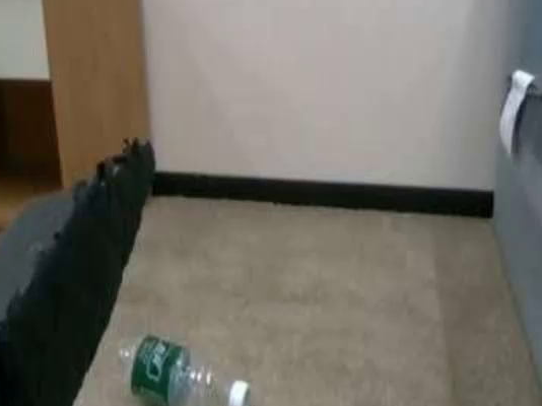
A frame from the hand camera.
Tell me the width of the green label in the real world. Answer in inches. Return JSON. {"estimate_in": 2}
